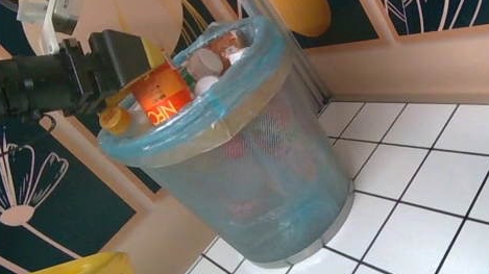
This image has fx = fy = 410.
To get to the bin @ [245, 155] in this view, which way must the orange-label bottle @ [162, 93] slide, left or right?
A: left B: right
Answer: B: right
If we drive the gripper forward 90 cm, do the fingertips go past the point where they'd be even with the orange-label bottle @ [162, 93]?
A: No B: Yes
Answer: B: Yes
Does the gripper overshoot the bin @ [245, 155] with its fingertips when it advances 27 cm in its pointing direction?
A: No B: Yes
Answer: A: No
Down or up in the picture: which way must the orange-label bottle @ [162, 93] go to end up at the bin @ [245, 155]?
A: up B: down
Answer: B: down
